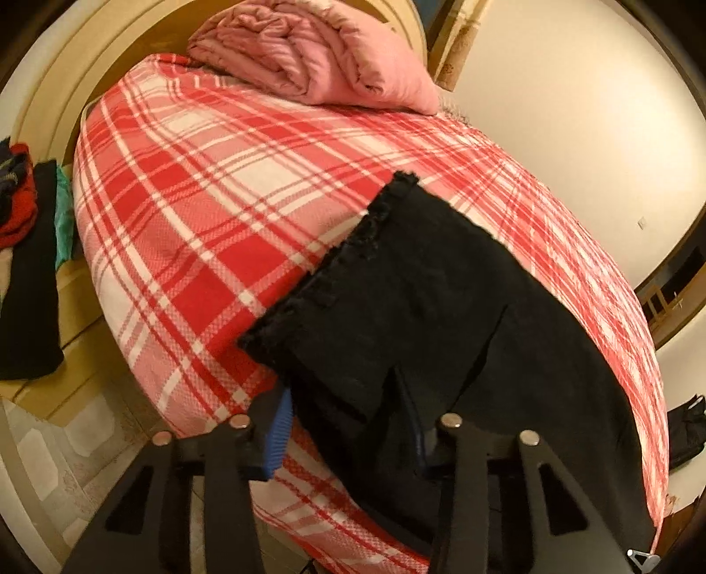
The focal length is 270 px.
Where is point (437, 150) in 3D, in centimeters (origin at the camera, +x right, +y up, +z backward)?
(16.4, 26.8, -40.8)

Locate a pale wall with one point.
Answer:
(573,115)

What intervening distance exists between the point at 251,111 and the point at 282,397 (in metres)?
0.335

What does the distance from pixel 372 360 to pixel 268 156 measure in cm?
20.5

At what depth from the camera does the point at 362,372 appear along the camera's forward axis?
0.110 meters

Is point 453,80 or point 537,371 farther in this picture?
point 453,80

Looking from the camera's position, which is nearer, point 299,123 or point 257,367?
point 257,367

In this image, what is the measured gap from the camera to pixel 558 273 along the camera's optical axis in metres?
0.312

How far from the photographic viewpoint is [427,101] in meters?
0.524

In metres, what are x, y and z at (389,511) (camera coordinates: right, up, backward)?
(0.021, -0.102, -0.100)

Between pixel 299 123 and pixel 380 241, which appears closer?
pixel 380 241

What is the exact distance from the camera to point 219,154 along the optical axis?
202 mm

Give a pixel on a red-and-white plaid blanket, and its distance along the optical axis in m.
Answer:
(207, 212), 0.169 m

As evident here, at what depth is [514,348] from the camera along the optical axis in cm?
12.7

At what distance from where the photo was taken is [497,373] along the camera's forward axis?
0.122 m

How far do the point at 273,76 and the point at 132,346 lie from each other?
42.6 cm

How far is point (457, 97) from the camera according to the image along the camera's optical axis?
4.218 feet

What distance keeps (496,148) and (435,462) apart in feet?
4.145

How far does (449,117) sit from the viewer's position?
81.0 cm
